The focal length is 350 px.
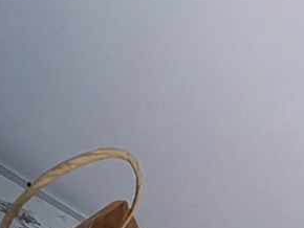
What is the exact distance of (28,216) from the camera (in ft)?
1.942

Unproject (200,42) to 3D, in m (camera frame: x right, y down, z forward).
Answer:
(0.082, -0.118, 0.577)

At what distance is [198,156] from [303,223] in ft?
1.216

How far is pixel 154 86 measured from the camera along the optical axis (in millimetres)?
607

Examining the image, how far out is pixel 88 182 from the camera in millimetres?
691

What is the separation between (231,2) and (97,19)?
0.215 m

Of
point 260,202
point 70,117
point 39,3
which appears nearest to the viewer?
point 39,3

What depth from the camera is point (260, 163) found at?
0.708 m

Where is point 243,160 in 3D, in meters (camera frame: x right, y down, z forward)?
(0.187, 0.090, 0.701)

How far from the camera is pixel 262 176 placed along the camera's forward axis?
0.725m

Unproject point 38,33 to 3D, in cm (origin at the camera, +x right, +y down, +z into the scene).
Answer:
(-17.9, -13.4, 54.1)

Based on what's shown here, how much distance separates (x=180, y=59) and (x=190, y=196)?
30.1 centimetres

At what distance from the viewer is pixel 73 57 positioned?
0.568 metres

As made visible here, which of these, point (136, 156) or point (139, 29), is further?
point (136, 156)

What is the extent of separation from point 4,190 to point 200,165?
38.0 cm

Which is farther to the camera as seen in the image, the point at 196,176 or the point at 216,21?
the point at 196,176

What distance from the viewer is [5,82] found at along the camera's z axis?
1.881 feet

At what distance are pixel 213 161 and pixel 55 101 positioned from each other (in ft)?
1.064

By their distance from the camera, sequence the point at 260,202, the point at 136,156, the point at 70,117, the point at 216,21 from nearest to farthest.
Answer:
the point at 216,21 < the point at 70,117 < the point at 136,156 < the point at 260,202

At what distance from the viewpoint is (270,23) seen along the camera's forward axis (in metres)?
0.572

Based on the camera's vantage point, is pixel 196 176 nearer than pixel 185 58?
No

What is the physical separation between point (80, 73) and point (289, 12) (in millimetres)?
373

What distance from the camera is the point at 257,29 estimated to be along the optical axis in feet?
1.887
